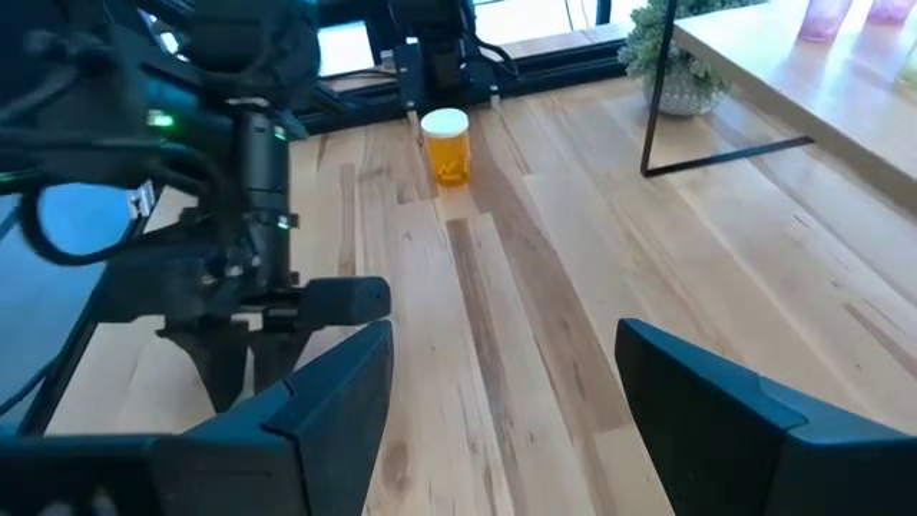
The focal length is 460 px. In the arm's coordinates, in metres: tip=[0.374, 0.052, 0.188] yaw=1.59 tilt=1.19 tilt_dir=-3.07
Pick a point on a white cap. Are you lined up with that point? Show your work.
White cap: pixel (444, 123)
Going straight down, the gripper lands: below the image
Gap right in the image ≈ -0.047 m
Gap up in the image ≈ 0.350 m
Image right, in the arm's axes = (cos(yaw), sin(yaw)) = (cos(1.59), sin(1.59)) = (-0.019, 1.000)
Image up, in the arm's axes = (-sin(yaw), cos(yaw)) = (-1.000, -0.019)
Move = gap right × image right + gap up × image up = -0.047 × (-0.019, 1.000) + 0.350 × (-1.000, -0.019) = (-0.349, -0.054) m
Target = tip + move = (0.374, 0.052) + (-0.349, -0.054) = (0.025, -0.002) m
Distance to move = √((-0.349)² + (-0.054)²) = 0.353 m
Lined up (within 0.02 m)? 0.353 ≥ 0.02, so no
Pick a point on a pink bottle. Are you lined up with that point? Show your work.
Pink bottle: pixel (823, 23)
Going straight down, the gripper lands: below the image
Gap right in the image ≈ 0.223 m
Gap up in the image ≈ 0.264 m
Image right, in the arm's axes = (cos(yaw), sin(yaw)) = (cos(1.59), sin(1.59)) = (-0.019, 1.000)
Image up, in the arm's axes = (-sin(yaw), cos(yaw)) = (-1.000, -0.019)
Move = gap right × image right + gap up × image up = 0.223 × (-0.019, 1.000) + 0.264 × (-1.000, -0.019) = (-0.268, 0.218) m
Target = tip + move = (0.374, 0.052) + (-0.268, 0.218) = (0.106, 0.270) m
Distance to move = √((-0.268)² + 0.218²) = 0.345 m
Lined up (within 0.02 m)? 0.345 ≥ 0.02, so no
